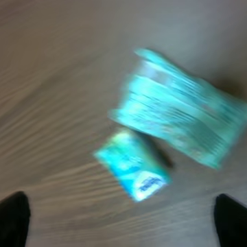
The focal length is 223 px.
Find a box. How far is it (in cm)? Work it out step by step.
Location: (132, 165)
Edge pixels: (111, 136), (159, 189)
Size in pixels = √((159 - 111)² + (189 - 136)²) = 72 px
Physical size ≈ 7.5 cm
Depth = focal length × physical size / size in pixels = 223 × 7.5 / 72 = 23.2 cm
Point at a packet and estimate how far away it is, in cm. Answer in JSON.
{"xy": [187, 106], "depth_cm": 20.6}
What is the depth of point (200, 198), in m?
0.26
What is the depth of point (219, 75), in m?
0.22
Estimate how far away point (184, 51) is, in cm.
22.0
